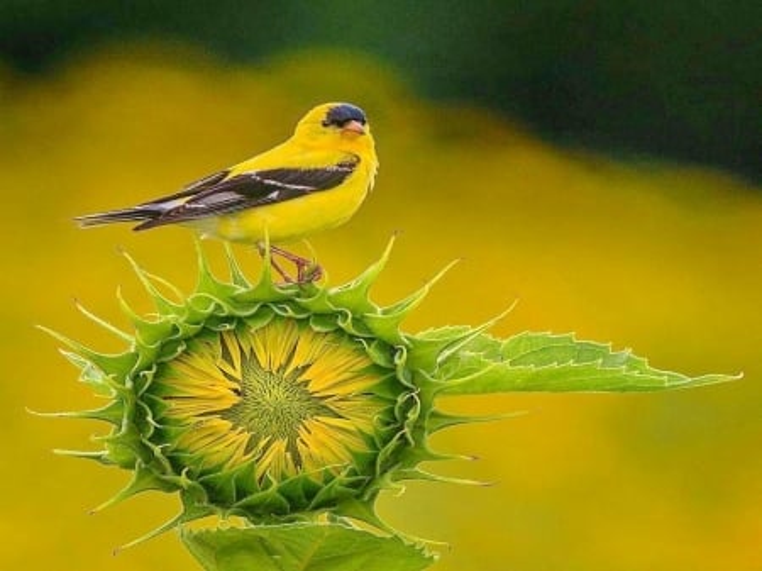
| depth to the green leaf at <556, 366> | 1.04 m. |
| the flower center at <271, 400> long side | 0.08 m. |
| the bird at <275, 188> est. width | 0.05 m. |
